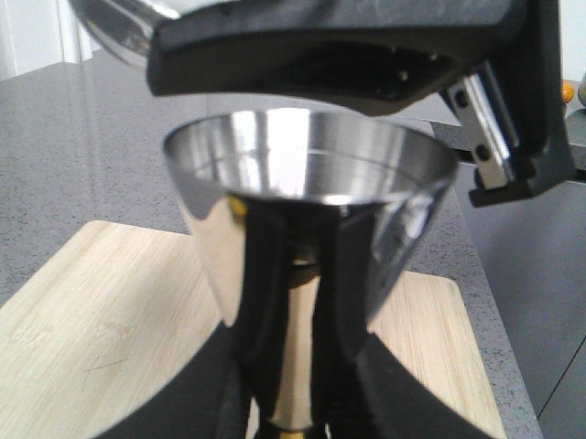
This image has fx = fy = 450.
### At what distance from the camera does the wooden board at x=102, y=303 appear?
about 0.273 m

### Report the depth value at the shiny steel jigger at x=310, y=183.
about 0.117 m

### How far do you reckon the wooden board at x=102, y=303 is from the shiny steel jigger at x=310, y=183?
about 0.208 m

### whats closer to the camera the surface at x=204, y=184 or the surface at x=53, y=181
the surface at x=204, y=184

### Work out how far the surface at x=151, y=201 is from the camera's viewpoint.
about 0.417 m

